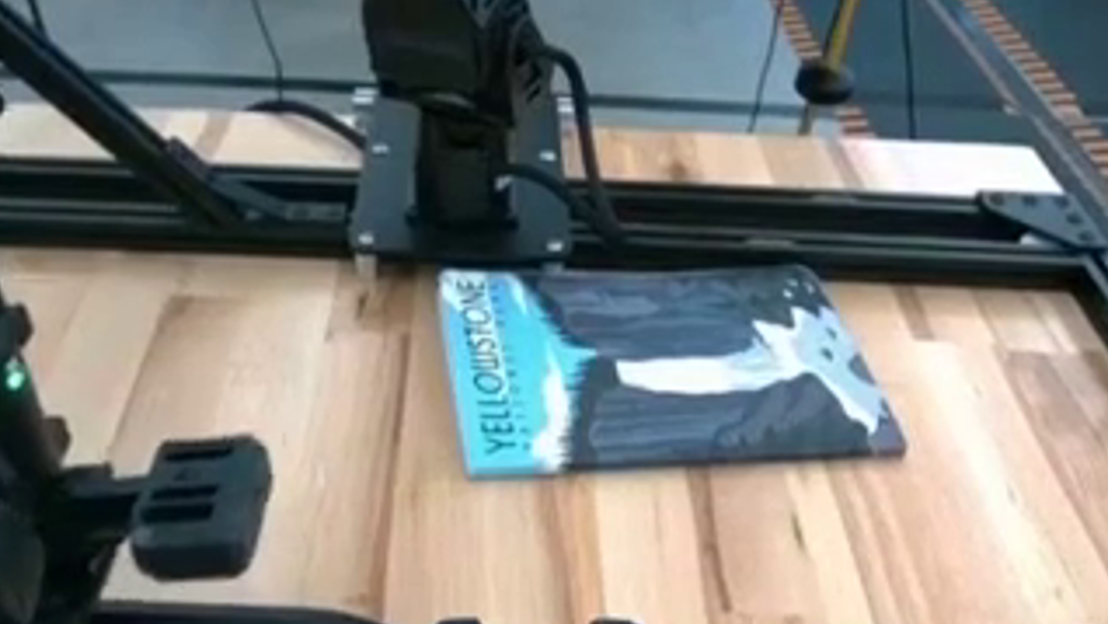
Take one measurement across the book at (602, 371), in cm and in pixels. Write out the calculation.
True size: about 22.2 cm
Opposite edges: (452, 375), (867, 366)
Size in the image = sqrt((867 - 452)^2 + (375 - 366)^2) = 415 px
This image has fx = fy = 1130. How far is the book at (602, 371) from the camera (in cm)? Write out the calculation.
Depth = focal length * true size / size in the image = 1130 * 22.2 / 415 = 60.4 cm
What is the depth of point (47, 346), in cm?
60.1
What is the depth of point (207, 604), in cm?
45.6
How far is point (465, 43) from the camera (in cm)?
56.4
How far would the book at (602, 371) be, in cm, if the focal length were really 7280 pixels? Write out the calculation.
Depth = focal length * true size / size in the image = 7280 * 22.2 / 415 = 389.4 cm
